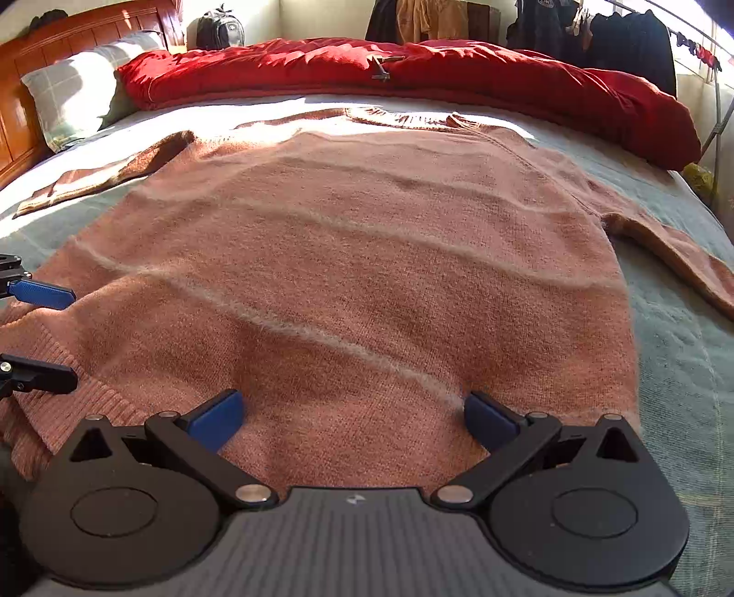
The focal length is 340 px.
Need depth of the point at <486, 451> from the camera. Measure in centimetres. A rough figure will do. 12
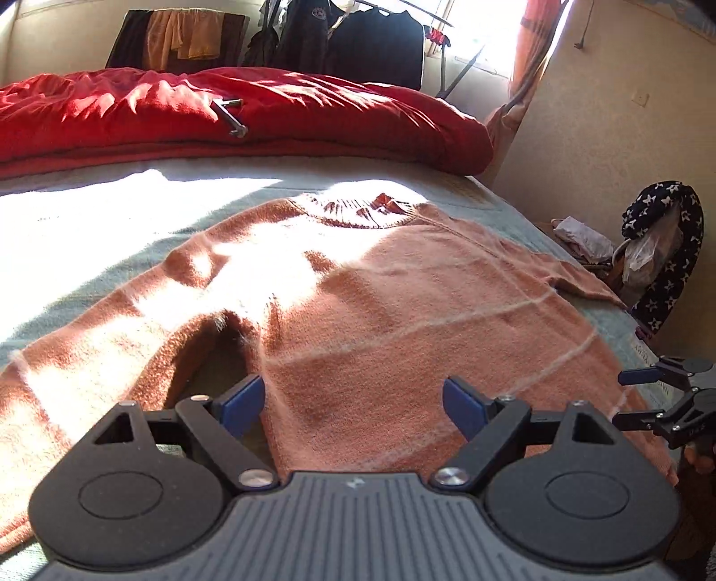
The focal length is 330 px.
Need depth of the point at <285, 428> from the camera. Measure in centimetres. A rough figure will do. 18
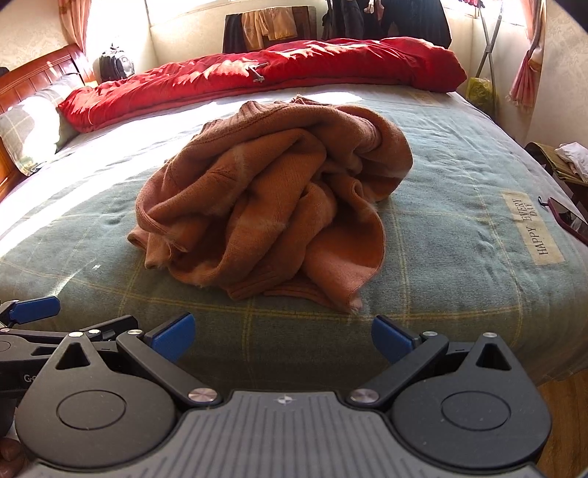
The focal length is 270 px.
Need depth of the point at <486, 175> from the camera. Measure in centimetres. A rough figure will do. 38
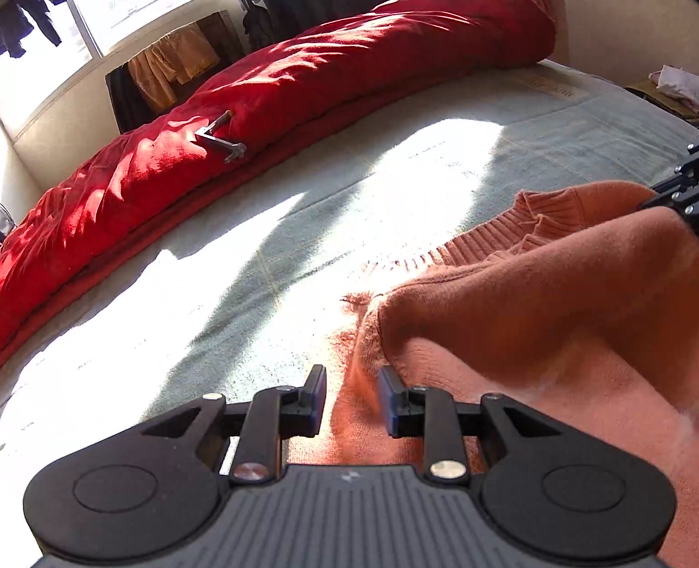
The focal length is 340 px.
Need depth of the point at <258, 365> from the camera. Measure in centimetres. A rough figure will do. 24
